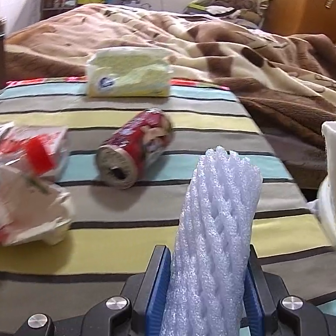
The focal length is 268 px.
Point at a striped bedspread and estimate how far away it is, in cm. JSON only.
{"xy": [105, 252], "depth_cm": 19.9}
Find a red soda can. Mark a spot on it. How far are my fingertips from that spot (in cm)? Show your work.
Where the fingertips would meet: at (206, 253), depth ≈ 13.1 cm
Red soda can: at (135, 155), depth ≈ 23.3 cm
Forward = object depth − fingertip depth = 23.3 − 13.1 = 10.2 cm
Right of the fingertips ≈ -6.3 cm
Down from the fingertips ≈ -6.0 cm
Total distance = √(forward² + right² + down²) = √(10.2² + (-6.3)² + (-6.0)²) = 13.4 cm
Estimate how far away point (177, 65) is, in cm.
64.8
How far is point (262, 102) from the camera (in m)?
0.57
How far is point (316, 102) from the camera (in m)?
0.73
